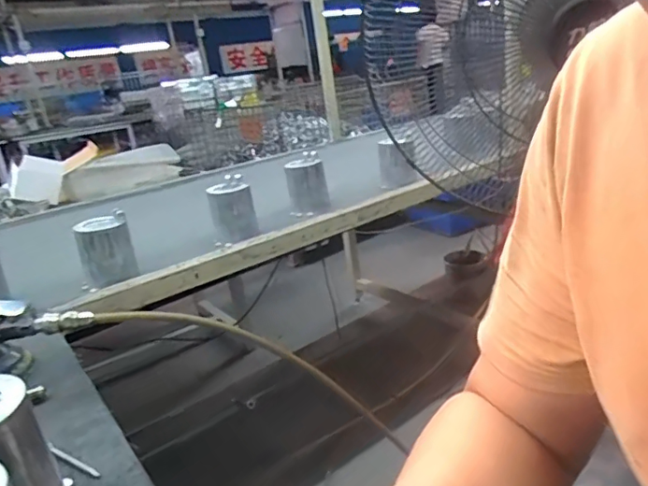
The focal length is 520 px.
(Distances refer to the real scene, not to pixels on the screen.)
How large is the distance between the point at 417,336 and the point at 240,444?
0.68m

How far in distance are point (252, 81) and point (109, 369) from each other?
1.59 meters

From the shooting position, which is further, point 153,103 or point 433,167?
point 153,103

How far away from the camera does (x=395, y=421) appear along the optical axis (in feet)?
4.84

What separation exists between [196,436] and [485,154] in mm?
992

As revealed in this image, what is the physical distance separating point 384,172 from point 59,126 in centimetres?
155.2

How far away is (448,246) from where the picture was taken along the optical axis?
2234 millimetres

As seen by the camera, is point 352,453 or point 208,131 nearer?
point 352,453

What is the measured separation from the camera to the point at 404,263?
7.088ft

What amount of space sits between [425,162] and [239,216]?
1.552ft

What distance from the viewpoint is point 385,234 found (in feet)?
7.22

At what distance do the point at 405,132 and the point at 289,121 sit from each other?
3.465 feet

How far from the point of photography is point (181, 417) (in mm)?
1579

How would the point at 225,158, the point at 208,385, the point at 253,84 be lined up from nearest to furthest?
the point at 208,385
the point at 225,158
the point at 253,84

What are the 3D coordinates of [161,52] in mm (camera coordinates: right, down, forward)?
(-804, -942, 2595)

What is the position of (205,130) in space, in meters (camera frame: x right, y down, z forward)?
(-0.536, -0.510, 2.364)

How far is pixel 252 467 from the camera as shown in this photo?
4.363 ft

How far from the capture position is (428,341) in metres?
1.68

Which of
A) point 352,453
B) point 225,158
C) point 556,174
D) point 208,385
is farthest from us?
point 225,158

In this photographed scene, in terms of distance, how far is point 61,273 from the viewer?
1.08 meters

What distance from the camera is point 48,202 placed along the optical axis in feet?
4.20

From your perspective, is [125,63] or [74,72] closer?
[74,72]

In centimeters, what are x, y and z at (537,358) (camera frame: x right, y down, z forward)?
(13.3, 7.2, 31.8)
